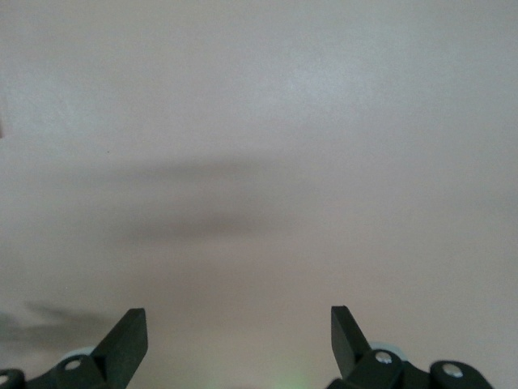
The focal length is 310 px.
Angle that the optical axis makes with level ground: 77 deg
